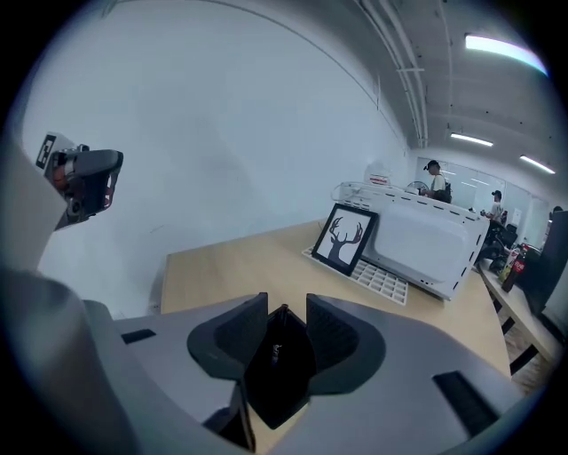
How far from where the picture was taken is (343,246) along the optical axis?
40.3cm

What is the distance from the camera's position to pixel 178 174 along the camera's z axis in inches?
18.35

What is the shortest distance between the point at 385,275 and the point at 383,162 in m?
1.52

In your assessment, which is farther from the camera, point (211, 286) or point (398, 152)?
point (398, 152)

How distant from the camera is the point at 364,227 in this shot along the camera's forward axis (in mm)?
374

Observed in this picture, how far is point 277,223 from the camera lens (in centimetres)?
88.4

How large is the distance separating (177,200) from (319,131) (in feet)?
3.25

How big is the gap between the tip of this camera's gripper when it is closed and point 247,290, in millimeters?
254

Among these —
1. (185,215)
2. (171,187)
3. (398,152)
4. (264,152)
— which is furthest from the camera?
(398,152)

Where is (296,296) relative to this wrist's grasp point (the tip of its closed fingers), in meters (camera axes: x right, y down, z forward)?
(0.034, 0.112, 0.200)

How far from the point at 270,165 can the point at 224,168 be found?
0.26m

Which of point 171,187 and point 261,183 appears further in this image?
point 261,183

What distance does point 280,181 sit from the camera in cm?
79.0

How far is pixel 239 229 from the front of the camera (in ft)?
2.41

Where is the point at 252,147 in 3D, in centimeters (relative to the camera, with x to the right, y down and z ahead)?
(-17.1, -41.6, 62.2)

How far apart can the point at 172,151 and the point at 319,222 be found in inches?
34.20

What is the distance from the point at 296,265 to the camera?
16.86 inches

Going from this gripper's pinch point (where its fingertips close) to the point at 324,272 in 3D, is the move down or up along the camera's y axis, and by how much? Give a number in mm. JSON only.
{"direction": "down", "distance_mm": 82}

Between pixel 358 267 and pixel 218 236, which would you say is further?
pixel 218 236

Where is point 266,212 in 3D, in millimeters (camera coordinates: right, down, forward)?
(-115, -96, 808)

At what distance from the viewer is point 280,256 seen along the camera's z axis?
1.562 ft

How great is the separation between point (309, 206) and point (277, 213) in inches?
11.67

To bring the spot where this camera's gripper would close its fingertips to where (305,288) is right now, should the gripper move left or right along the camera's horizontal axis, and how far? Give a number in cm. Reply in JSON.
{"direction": "right", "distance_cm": 6.0}

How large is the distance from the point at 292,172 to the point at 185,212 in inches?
25.49

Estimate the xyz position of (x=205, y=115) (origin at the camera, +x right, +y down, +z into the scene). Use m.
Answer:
(-0.353, -0.500, 0.435)

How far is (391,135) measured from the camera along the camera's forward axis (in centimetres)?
176.7

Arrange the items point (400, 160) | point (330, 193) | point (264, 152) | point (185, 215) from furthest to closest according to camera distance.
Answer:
point (400, 160), point (330, 193), point (264, 152), point (185, 215)
